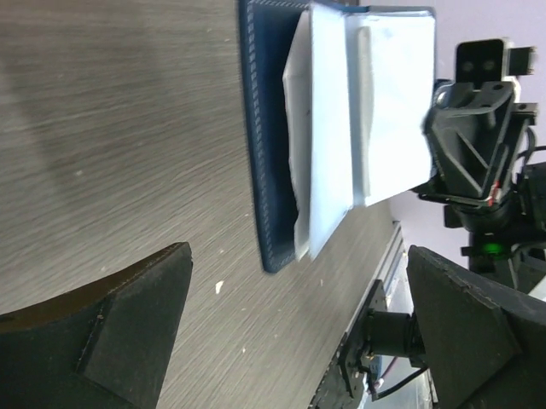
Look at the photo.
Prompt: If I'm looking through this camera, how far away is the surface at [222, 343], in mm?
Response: ~285 mm.

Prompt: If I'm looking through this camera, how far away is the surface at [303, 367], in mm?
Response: ~387 mm.

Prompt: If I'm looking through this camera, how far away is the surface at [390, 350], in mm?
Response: ~506 mm.

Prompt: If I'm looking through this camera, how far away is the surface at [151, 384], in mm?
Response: ~114 mm.

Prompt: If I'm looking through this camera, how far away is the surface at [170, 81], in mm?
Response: ~260 mm.

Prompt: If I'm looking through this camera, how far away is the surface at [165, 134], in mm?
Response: ~253 mm.

